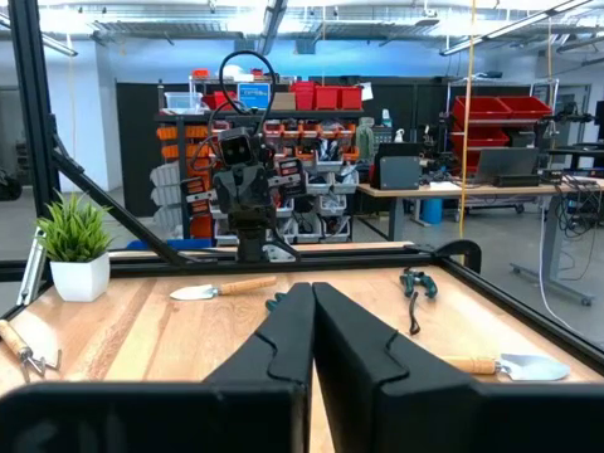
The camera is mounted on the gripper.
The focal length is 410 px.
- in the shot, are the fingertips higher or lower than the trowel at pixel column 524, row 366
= Higher
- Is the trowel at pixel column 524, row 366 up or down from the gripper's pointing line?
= Down
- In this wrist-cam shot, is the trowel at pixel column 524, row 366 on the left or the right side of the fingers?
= right
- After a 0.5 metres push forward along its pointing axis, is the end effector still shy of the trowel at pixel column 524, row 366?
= No
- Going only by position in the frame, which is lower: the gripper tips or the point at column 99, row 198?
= The gripper tips
